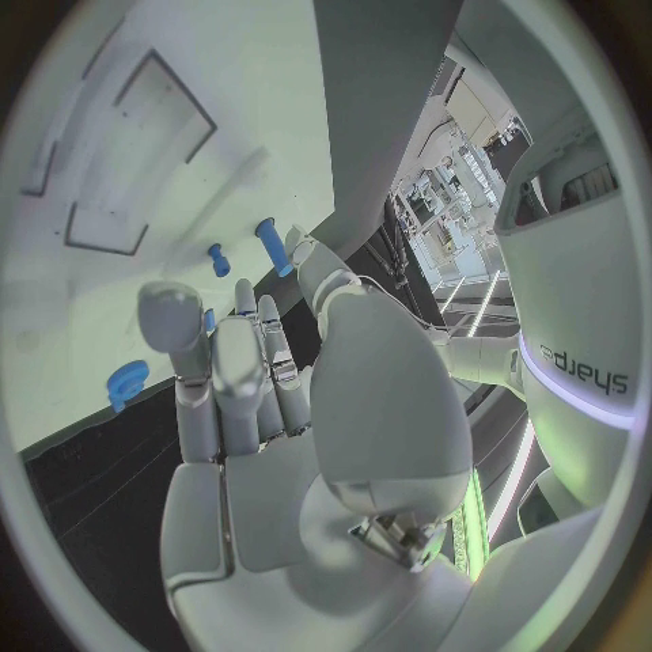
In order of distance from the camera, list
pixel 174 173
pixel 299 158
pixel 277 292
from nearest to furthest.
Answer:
1. pixel 174 173
2. pixel 299 158
3. pixel 277 292

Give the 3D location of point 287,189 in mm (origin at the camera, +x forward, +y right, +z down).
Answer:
(146, -29, -97)

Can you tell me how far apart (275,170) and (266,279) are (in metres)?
0.19

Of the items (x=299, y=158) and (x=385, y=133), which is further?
(x=385, y=133)

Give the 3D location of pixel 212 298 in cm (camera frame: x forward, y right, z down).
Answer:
(19.8, -12.8, -2.5)

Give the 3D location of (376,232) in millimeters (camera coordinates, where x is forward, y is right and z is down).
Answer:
(707, 240, -306)

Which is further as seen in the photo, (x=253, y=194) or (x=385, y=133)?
(x=385, y=133)

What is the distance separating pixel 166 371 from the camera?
0.854ft

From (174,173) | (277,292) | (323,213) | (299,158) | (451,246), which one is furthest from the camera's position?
(451,246)

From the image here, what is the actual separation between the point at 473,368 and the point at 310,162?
1.556 ft

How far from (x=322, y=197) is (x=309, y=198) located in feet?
0.08

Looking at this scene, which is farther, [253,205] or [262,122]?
[253,205]

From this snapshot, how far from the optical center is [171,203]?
75 mm

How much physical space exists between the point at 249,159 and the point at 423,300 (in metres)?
1.52

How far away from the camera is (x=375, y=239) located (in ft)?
2.30

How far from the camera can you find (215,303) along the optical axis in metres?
0.21

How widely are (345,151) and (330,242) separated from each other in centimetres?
22.2

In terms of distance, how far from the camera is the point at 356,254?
2.227 ft

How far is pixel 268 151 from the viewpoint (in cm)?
9.9

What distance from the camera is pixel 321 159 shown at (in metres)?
0.14

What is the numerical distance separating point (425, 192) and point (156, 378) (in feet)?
13.40

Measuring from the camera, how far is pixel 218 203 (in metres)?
0.10

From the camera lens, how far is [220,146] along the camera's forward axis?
0.237 feet
